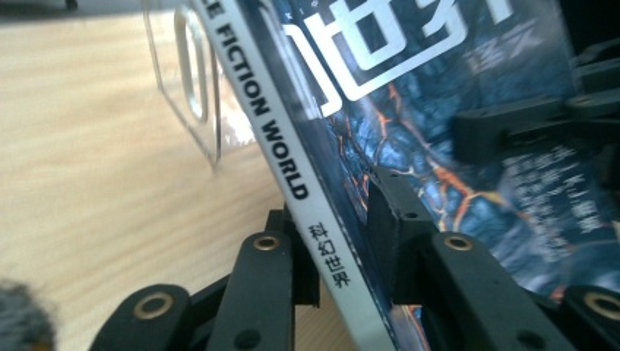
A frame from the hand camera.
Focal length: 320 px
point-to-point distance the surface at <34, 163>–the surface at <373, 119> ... 252 mm.
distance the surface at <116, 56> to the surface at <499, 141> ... 381 mm.
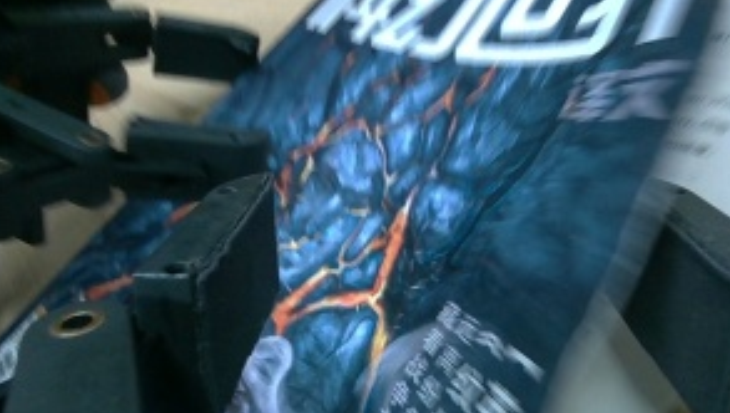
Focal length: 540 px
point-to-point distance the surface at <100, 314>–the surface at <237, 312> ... 19 mm.
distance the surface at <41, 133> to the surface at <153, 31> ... 86 mm.
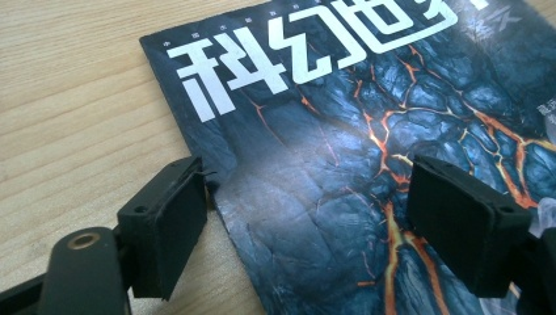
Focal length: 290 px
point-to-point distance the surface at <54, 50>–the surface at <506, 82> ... 213 mm.
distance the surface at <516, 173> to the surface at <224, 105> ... 123 mm.
